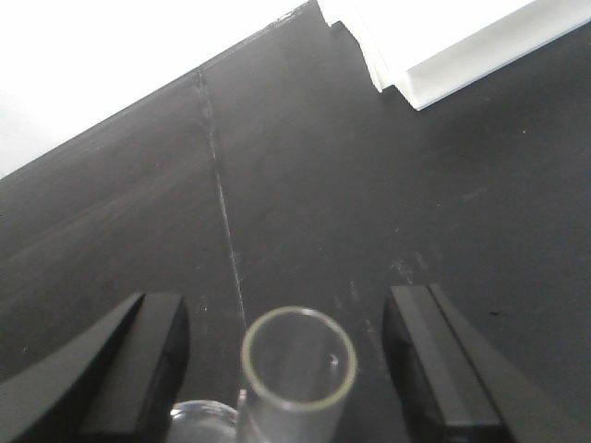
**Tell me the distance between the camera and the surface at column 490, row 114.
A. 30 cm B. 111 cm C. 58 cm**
A

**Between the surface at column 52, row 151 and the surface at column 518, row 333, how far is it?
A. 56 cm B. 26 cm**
A

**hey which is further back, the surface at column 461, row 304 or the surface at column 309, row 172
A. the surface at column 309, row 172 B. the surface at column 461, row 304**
A

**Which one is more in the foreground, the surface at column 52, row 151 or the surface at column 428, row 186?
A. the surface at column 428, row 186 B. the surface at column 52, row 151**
A

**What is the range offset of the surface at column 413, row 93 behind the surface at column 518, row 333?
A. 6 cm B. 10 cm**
B

